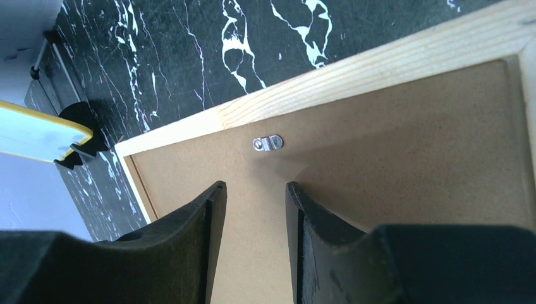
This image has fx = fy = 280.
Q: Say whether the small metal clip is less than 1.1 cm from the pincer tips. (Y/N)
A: N
